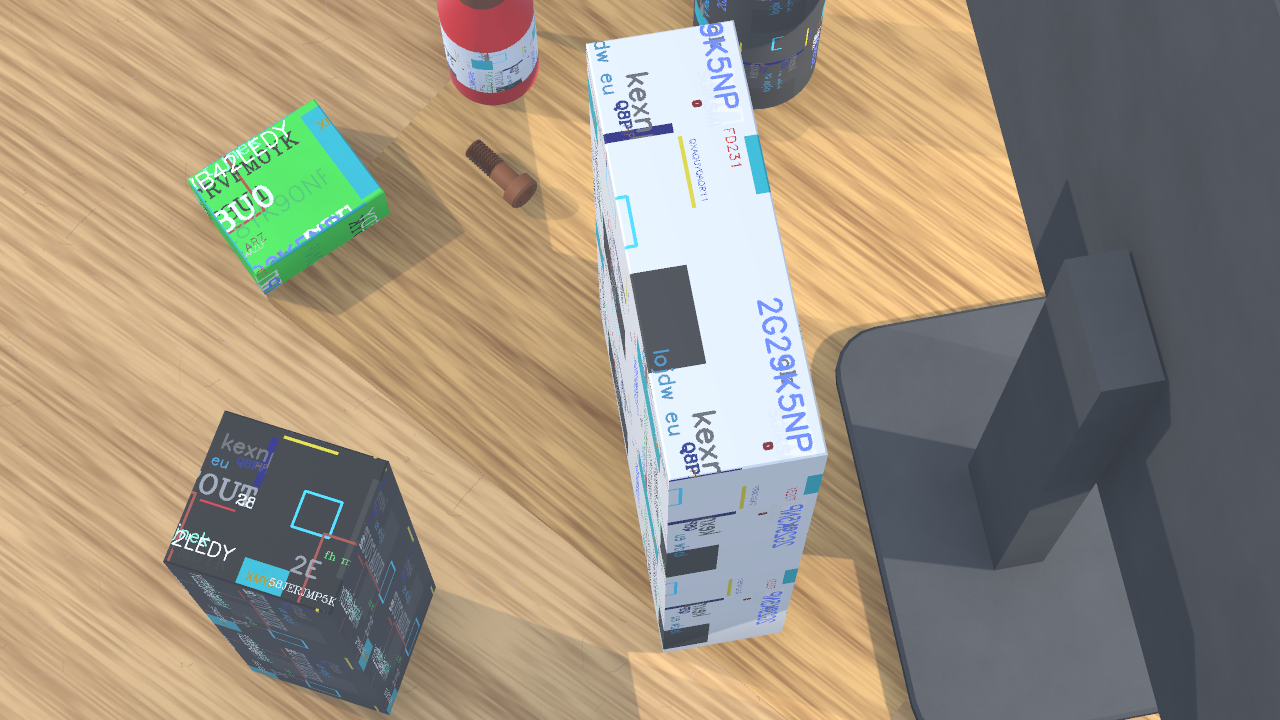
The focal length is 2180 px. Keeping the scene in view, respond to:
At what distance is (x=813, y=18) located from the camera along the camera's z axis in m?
1.099

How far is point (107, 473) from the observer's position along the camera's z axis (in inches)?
43.53

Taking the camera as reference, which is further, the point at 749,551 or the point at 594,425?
the point at 594,425

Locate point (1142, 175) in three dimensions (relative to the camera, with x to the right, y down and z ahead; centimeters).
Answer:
(18.7, -6.9, 81.2)

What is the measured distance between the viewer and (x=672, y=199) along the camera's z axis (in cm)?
83.5

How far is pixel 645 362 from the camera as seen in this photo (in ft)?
2.686

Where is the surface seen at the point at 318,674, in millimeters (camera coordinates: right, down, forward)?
(-150, 146, 1014)

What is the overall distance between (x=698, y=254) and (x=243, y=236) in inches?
14.50

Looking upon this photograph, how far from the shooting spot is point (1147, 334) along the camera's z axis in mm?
831

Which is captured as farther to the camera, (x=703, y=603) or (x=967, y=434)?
(x=967, y=434)

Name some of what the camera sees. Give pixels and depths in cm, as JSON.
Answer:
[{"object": "bolt", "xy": [502, 174], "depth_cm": 114.5}]

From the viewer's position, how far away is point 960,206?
1154mm

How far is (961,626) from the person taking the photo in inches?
42.01

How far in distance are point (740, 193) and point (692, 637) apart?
11.51 inches

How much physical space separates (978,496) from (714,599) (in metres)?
0.171

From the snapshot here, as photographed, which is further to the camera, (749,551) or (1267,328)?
(749,551)

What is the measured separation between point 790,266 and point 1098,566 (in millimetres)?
221

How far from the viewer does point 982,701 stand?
105.4 centimetres
